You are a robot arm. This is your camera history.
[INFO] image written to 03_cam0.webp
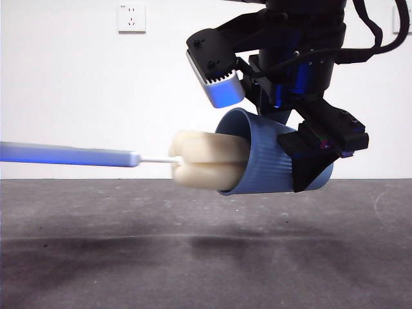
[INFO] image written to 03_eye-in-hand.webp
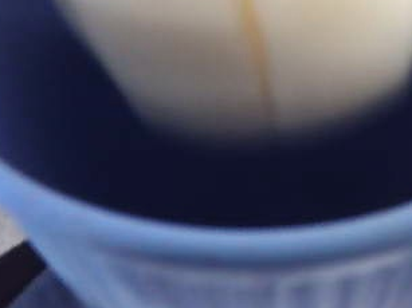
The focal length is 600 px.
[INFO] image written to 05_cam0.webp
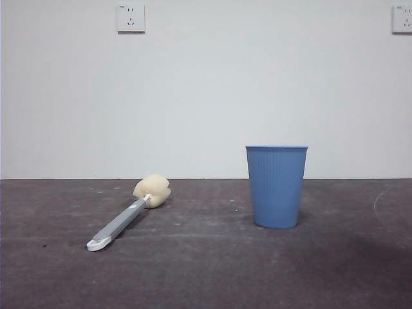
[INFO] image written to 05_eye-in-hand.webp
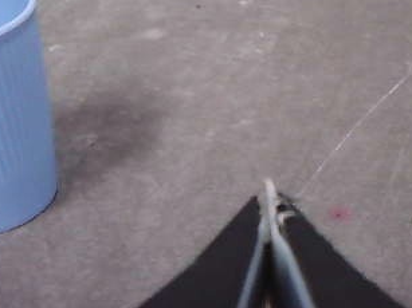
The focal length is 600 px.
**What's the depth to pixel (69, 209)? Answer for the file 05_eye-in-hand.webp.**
31.7 centimetres

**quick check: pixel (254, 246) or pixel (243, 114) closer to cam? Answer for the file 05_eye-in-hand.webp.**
pixel (254, 246)

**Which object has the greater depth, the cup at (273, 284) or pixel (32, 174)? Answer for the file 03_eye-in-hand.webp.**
pixel (32, 174)

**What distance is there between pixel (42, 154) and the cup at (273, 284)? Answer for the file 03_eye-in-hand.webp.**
5.0 centimetres

